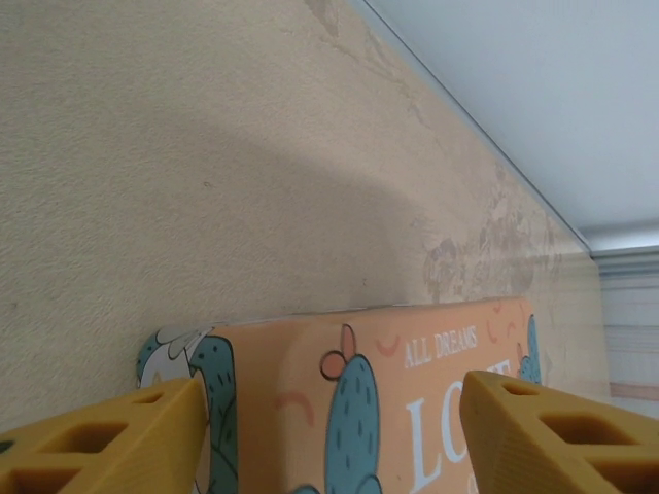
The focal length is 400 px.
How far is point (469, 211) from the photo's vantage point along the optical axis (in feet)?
1.120

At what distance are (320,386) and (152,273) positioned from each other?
8.0cm

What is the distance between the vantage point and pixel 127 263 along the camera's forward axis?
0.433 feet

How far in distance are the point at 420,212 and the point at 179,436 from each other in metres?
0.233

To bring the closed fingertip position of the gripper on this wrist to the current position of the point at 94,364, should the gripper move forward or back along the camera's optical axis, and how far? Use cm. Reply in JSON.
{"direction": "forward", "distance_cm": 2.8}

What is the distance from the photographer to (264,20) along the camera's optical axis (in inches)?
7.52

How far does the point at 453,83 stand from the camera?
1.431 ft

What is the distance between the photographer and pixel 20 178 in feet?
0.371

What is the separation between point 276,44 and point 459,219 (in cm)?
20.1

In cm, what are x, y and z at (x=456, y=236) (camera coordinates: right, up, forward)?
(10.4, 0.7, 31.8)

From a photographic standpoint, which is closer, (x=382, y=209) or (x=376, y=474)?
(x=376, y=474)

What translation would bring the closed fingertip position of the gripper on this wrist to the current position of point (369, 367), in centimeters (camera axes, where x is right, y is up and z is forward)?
(1.0, 0.3, 0.7)

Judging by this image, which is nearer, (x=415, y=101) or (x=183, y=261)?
(x=183, y=261)

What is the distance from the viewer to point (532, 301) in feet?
1.449

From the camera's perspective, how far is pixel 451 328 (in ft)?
0.447

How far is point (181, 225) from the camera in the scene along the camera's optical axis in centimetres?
14.8

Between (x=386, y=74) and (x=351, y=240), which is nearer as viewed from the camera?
(x=351, y=240)

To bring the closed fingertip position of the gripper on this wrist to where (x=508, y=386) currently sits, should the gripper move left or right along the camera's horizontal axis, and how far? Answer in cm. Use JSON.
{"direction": "right", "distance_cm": 3.7}

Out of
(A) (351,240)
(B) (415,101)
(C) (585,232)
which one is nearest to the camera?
(A) (351,240)

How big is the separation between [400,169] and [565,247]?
44.5 centimetres

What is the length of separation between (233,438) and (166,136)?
0.109 metres

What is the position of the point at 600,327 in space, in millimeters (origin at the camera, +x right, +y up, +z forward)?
(494, -150, 712)

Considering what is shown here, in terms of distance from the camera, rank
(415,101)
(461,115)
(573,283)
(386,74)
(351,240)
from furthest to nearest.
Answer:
(573,283)
(461,115)
(415,101)
(386,74)
(351,240)

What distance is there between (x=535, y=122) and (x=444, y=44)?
0.190 meters

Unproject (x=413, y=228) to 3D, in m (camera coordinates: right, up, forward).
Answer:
(0.059, 0.010, 0.270)

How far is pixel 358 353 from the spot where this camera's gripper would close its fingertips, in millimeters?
12

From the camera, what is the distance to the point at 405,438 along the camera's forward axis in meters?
0.109
